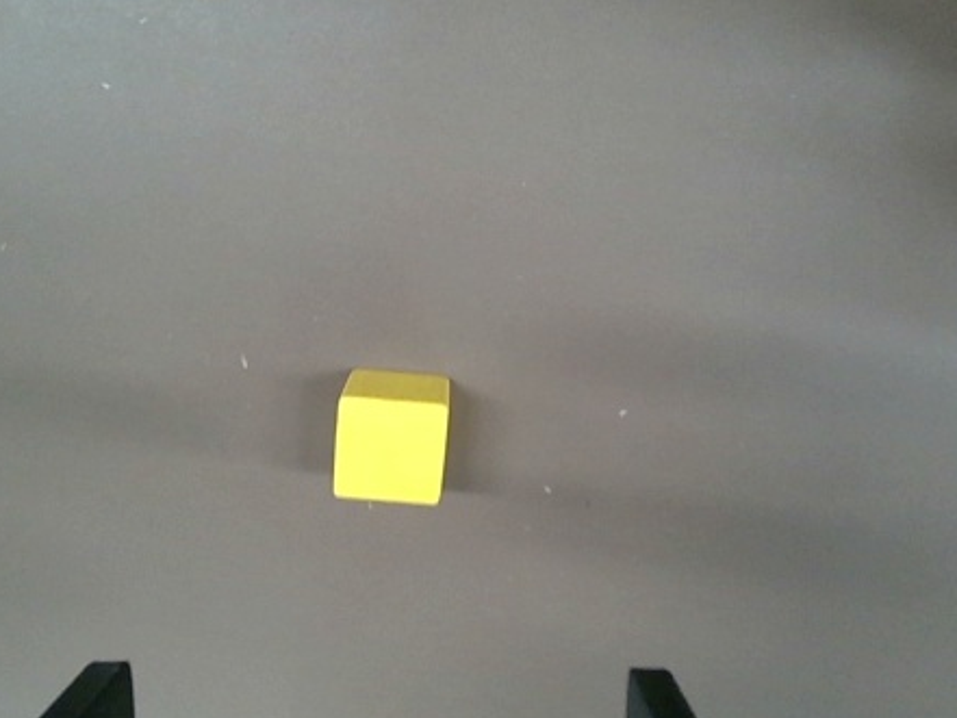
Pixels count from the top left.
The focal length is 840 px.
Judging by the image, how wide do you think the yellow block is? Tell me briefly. The yellow block is roughly 4.9 cm across.
